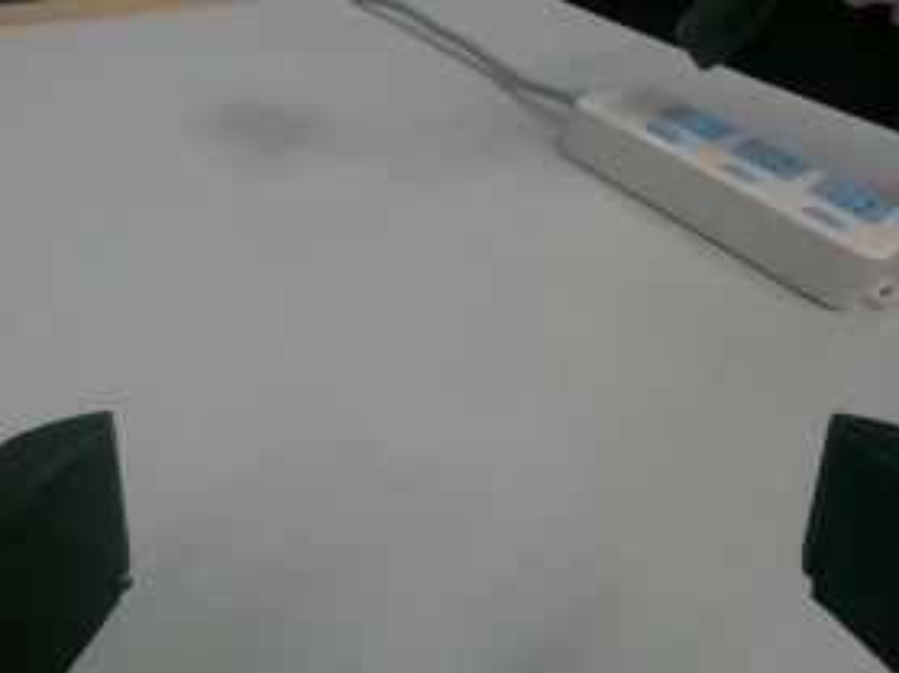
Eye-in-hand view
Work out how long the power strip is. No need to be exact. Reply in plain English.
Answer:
16 cm, roughly.
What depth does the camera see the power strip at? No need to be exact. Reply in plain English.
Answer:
30 cm, roughly.
